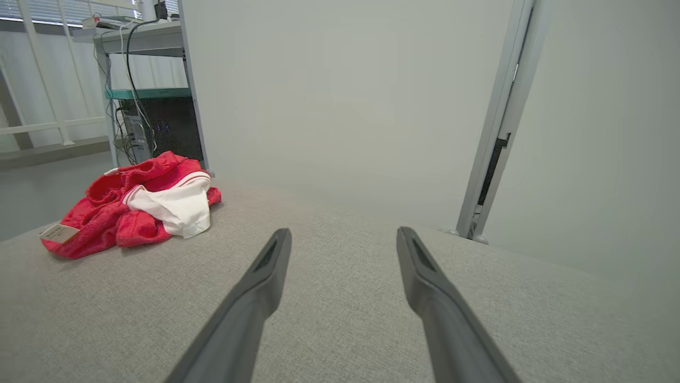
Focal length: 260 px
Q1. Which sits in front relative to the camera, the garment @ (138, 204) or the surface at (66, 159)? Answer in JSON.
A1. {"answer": "garment @ (138, 204)"}

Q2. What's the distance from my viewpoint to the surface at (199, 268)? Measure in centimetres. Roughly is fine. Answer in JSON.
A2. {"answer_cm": 31}

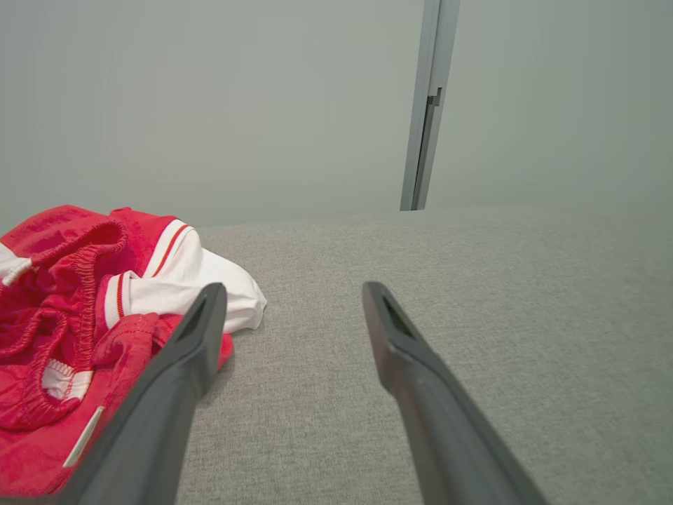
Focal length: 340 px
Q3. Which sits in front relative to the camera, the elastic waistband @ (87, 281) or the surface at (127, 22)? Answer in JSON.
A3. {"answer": "elastic waistband @ (87, 281)"}

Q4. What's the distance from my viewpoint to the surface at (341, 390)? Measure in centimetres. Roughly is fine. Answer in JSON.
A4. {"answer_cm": 22}

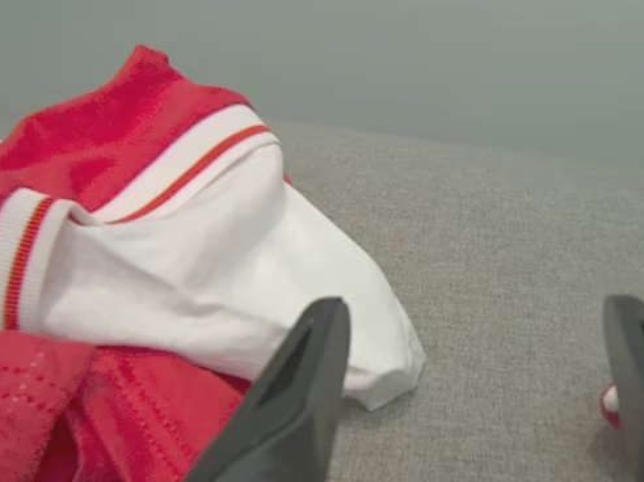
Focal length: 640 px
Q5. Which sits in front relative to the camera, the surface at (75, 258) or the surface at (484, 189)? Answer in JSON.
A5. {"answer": "surface at (75, 258)"}

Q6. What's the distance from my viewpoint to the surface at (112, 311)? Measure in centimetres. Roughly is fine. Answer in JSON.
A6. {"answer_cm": 18}

